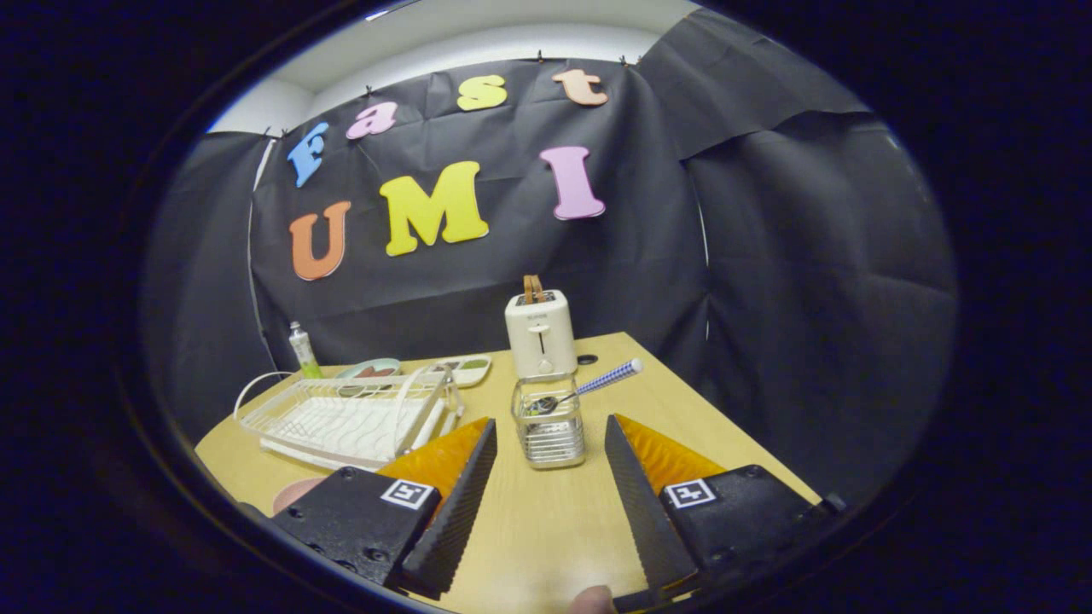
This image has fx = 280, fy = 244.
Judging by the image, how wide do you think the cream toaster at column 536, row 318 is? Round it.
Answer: 4 inches
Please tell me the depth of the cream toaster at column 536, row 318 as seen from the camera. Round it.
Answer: 19 inches
